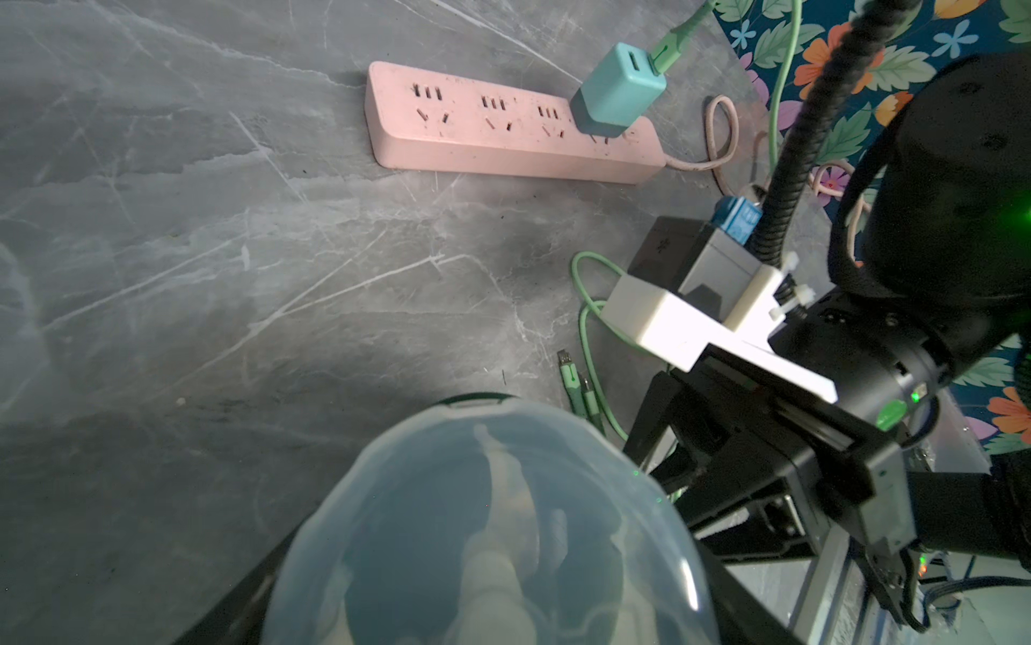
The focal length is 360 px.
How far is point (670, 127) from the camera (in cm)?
37.2
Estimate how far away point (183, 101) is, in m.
0.17
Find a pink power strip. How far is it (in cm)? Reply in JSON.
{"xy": [501, 139], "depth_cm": 21.6}
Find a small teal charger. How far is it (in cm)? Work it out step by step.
Location: (618, 93)
Edge pixels: (621, 42), (667, 83)
Span in the image = sqrt((667 - 621)^2 + (83 - 42)^2) = 62 px
True span ≈ 3.7 cm
Distance from the camera = focal length * true span / span in the image = 360 * 3.7 / 62 = 21.5 cm
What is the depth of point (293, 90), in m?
0.19
